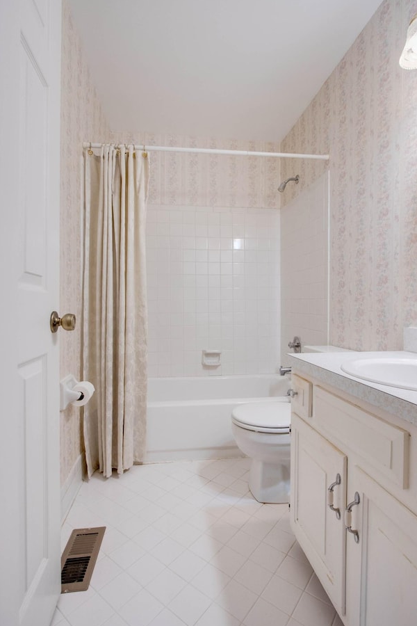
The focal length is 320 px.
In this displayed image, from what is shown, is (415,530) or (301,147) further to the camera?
(301,147)

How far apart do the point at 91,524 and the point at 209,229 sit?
2182 millimetres

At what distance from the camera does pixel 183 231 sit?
2.69m

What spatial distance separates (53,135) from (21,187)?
32cm

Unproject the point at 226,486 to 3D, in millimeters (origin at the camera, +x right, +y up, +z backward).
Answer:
(101, -949, -1753)

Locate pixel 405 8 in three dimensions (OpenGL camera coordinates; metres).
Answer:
(0.81, 1.26, -1.28)

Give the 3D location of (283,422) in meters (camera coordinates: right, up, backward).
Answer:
(0.37, -0.54, -1.57)

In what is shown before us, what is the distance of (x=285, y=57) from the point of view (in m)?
1.76

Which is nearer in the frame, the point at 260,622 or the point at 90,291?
the point at 260,622

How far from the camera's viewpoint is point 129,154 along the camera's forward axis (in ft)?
6.19

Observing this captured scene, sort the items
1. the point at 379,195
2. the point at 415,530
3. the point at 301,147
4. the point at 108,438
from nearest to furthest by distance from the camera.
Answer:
1. the point at 415,530
2. the point at 379,195
3. the point at 108,438
4. the point at 301,147

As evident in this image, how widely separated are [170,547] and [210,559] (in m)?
0.18

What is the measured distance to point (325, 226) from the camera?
1998mm

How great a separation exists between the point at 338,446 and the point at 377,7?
6.34ft

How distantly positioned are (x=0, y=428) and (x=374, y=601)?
0.89 m

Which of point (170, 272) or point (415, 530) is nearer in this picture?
point (415, 530)

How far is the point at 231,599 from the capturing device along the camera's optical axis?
3.53ft

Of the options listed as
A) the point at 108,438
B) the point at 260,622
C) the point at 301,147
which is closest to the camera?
the point at 260,622

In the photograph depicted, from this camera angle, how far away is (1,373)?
0.61 m

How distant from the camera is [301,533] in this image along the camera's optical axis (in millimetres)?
1136

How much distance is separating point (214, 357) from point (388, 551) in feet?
6.84

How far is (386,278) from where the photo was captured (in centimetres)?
142

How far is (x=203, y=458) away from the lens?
2.06 meters
